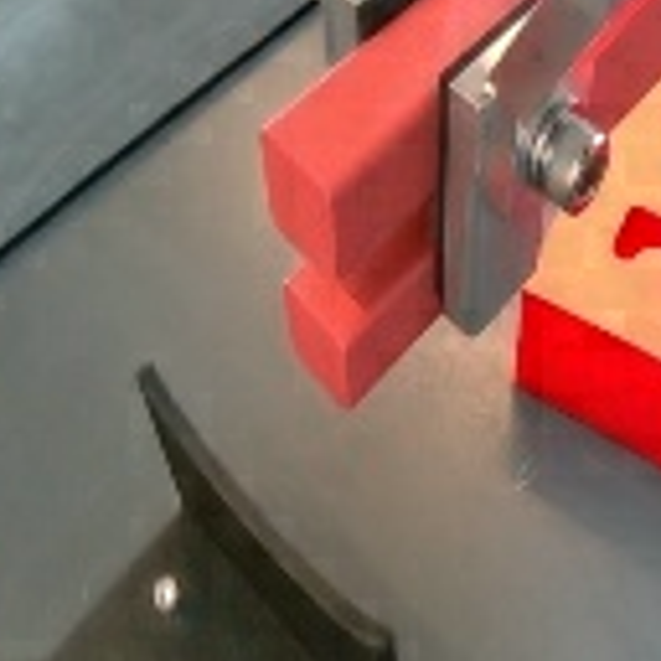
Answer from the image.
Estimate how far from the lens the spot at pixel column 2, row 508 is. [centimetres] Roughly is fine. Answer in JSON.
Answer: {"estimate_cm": 36}
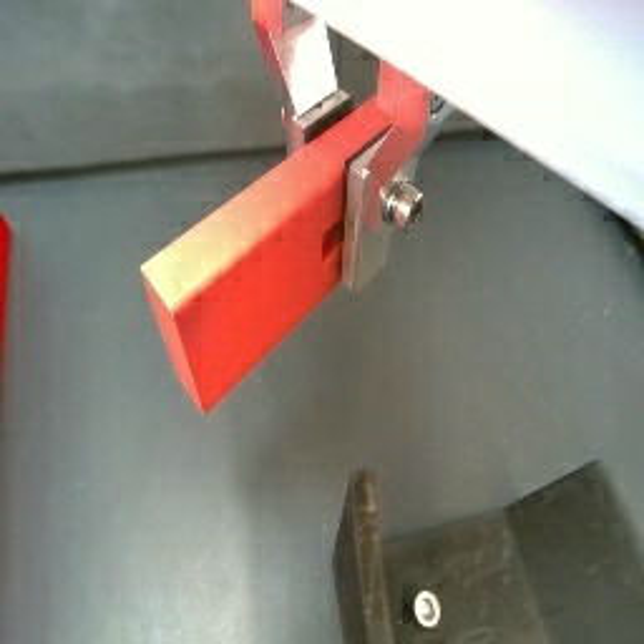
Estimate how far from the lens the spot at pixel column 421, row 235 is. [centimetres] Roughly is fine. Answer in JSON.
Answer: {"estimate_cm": 26}
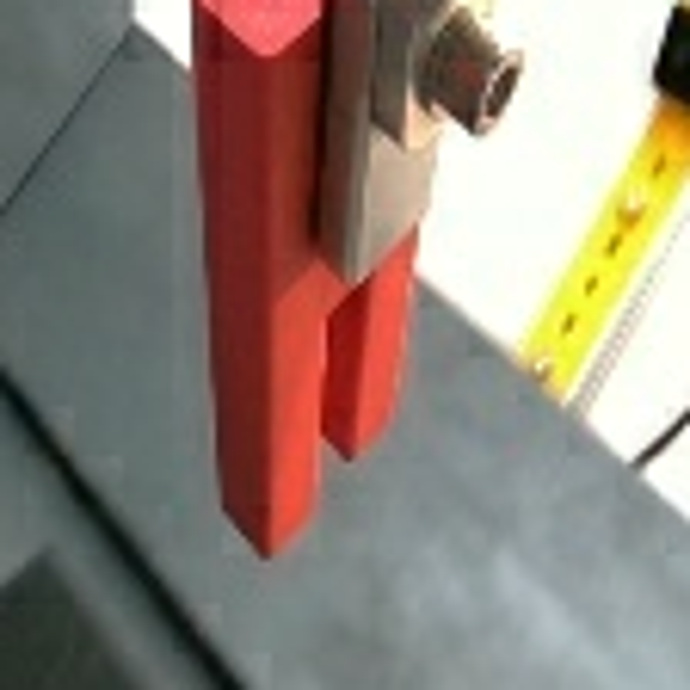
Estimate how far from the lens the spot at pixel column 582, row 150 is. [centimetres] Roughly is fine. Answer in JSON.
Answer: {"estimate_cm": 57}
